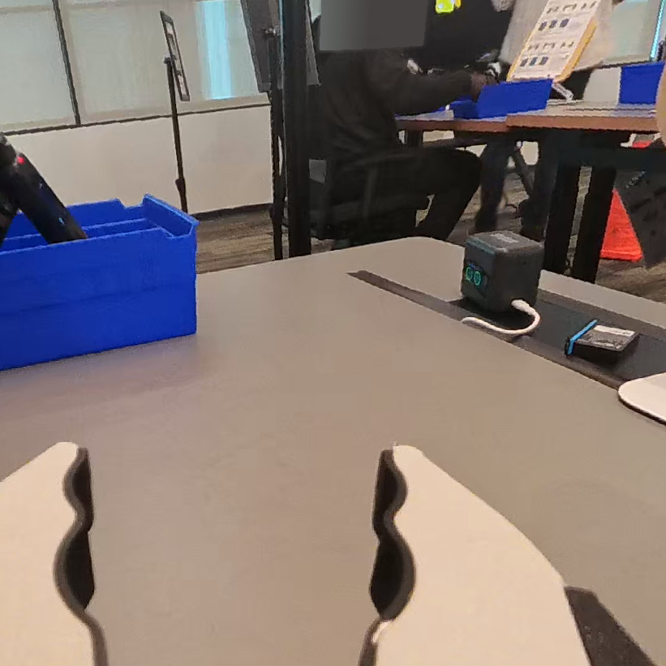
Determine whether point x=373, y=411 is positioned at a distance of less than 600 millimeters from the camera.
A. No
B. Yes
B
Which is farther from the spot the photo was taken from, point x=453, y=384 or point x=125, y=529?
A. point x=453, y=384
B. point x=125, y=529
A
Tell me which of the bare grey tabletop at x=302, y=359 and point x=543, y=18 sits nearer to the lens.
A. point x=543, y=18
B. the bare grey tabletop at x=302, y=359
B
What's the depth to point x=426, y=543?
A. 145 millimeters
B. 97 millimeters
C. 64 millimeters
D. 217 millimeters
B
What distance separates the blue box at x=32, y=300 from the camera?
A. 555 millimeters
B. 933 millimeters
A
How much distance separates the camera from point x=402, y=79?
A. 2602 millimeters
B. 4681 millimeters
A
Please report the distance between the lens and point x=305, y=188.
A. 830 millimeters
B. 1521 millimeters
B
